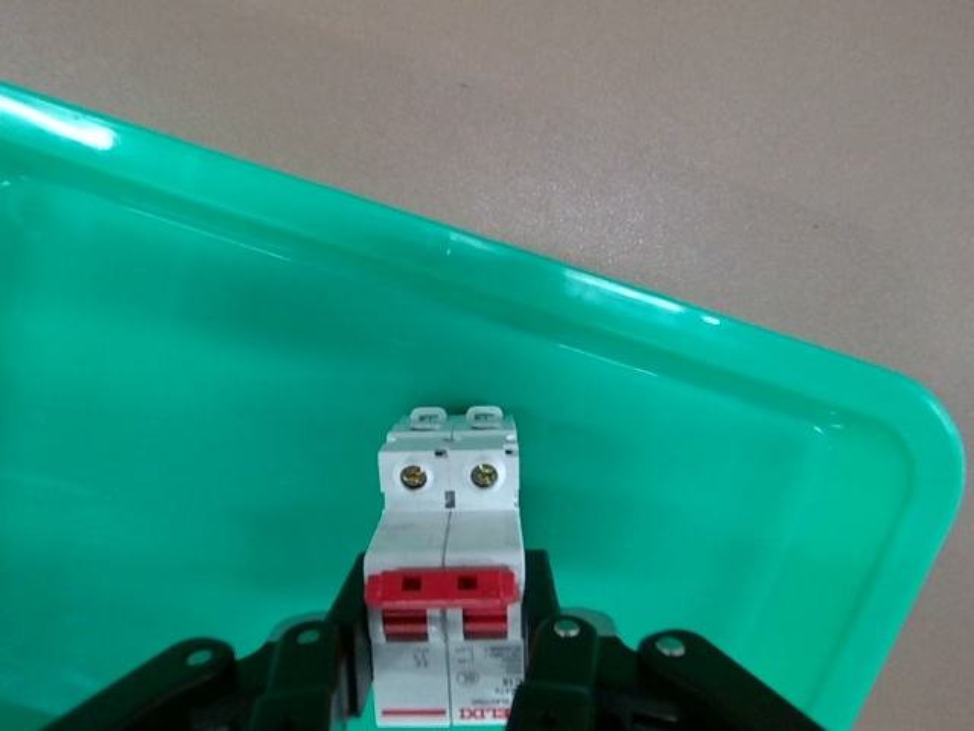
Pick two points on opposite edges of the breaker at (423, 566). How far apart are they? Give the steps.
Real size ≈ 3.7 cm
Opposite edges: (364, 566), (524, 566)
Apparent size = 524 - 364 = 160 px
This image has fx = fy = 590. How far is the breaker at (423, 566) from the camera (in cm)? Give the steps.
Distance = focal length * real size / apparent size = 590 * 3.7 / 160 = 13.6 cm
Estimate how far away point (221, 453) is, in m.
0.20
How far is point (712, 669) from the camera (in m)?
0.10
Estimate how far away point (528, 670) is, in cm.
10.5
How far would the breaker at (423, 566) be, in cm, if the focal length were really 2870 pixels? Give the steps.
Distance = focal length * real size / apparent size = 2870 * 3.7 / 160 = 66.4 cm
